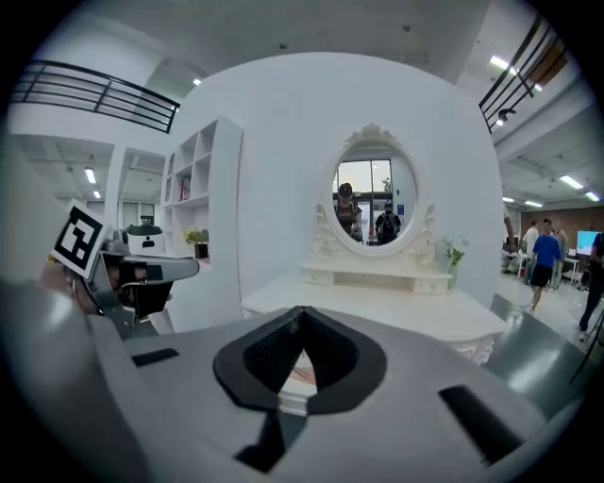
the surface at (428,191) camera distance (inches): 21.7
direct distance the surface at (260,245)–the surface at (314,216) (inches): 17.5
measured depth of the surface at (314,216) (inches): 32.8
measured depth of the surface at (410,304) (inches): 17.5
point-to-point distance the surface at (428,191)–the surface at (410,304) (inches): 21.3
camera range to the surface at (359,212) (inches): 29.2
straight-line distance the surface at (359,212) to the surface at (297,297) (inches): 21.2
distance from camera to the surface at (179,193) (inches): 44.0
